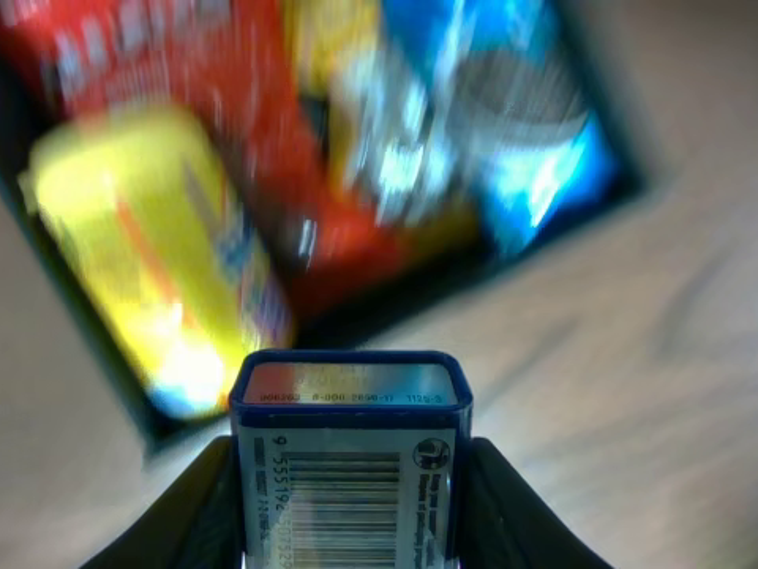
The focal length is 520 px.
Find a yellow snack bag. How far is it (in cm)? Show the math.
Pixel: (133, 198)
Opposite edges: (91, 298), (240, 206)
Size in pixels = sqrt((240 - 91)**2 + (298 - 206)**2) = 175 px
Physical size ~ 5.4 cm
Depth = focal length * physical size / size in pixels = 520 * 5.4 / 175 = 16.0 cm
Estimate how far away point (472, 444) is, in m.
0.08
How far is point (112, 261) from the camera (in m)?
0.15
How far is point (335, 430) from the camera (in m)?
0.08
